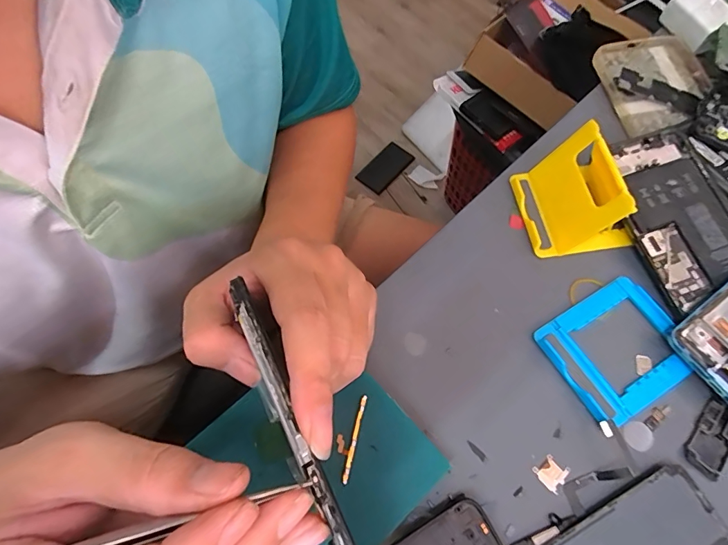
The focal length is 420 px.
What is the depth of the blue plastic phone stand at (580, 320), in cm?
26.8
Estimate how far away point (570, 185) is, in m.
0.26
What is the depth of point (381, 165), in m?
1.25
